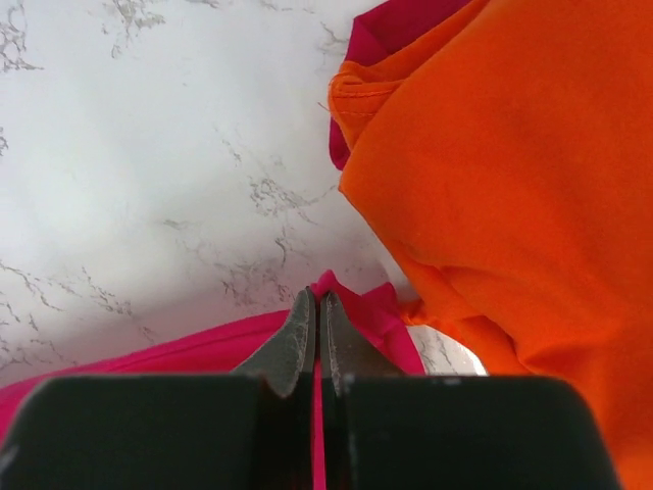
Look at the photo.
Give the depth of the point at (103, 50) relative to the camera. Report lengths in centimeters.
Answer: 20.1 centimeters
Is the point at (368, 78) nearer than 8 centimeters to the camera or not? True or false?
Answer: false
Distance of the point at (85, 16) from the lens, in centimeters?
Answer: 20.1 centimeters
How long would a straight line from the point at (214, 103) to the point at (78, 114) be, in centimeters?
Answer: 7.6 centimeters
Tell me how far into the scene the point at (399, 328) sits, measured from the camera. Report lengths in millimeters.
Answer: 188 millimeters
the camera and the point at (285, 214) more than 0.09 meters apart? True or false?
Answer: true
